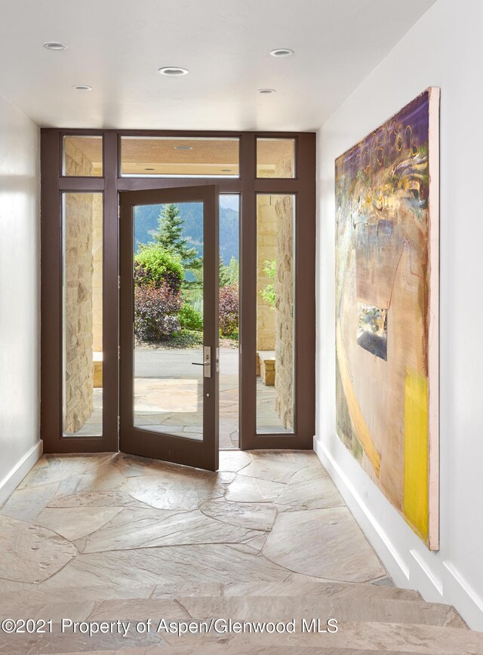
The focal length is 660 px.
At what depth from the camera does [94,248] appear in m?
6.30

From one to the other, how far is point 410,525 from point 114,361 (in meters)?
3.26

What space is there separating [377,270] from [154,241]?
2.34 meters

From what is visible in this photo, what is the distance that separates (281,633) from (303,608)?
23.6 inches

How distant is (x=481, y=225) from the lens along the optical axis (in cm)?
234

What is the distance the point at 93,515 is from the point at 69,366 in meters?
1.88

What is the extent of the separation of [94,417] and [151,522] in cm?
198

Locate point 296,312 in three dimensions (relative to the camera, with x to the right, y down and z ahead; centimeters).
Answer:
(48, -13, 566)

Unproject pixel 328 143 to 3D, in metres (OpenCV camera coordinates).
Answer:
(0.66, -1.40, 5.02)

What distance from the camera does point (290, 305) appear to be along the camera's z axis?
5.75m

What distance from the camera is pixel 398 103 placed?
3.28 metres

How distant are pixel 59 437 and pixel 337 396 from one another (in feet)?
8.01

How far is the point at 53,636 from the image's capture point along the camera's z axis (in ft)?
7.32

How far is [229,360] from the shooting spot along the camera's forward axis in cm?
921

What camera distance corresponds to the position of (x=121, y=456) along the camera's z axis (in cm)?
548

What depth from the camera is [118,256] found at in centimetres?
555

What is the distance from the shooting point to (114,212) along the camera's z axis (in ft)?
18.1

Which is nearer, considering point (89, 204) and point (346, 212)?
point (346, 212)

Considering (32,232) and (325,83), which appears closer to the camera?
(325,83)

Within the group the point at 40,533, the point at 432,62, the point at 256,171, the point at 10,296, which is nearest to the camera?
the point at 432,62

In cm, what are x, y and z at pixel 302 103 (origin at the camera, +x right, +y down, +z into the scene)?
(42, -154, 456)

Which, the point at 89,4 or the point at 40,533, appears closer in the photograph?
the point at 89,4

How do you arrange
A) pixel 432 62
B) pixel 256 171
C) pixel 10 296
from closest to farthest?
pixel 432 62
pixel 10 296
pixel 256 171
